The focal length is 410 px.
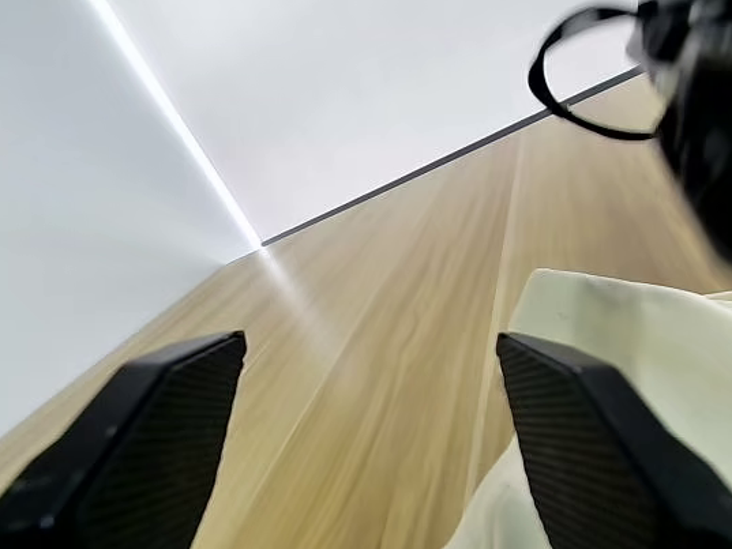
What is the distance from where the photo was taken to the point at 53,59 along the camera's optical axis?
2.334 ft

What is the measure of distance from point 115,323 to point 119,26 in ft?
1.85

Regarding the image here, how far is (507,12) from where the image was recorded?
2.120 ft

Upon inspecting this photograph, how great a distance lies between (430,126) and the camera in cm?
75.6

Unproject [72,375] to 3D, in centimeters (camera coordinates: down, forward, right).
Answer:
(15.4, 62.1, -44.6)

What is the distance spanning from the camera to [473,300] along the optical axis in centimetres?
31.7

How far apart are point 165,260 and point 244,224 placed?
8.06 inches

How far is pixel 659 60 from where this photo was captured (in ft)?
0.50

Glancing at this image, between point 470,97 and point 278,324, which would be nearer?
point 278,324

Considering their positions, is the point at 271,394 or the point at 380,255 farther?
the point at 380,255

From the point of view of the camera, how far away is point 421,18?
676 mm

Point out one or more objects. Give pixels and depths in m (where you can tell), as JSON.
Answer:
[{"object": "white wall", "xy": [329, 63], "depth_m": 0.742}, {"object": "shirt", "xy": [659, 403]}]

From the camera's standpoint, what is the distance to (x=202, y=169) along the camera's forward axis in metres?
0.89

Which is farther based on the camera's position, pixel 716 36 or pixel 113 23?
pixel 113 23

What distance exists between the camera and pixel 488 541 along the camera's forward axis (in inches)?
6.27

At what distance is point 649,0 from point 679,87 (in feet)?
0.16

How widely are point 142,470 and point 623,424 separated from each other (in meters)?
0.07

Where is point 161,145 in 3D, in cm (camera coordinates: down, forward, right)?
(-25.7, 83.6, -40.7)
